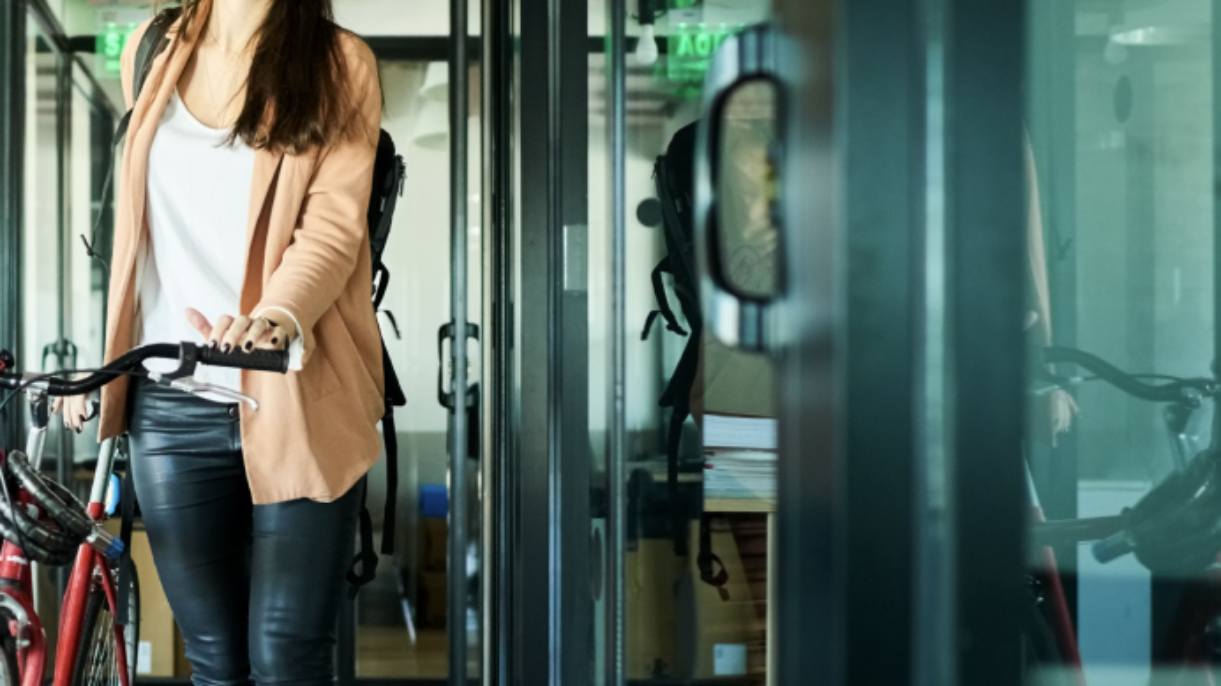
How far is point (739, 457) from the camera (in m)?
1.267
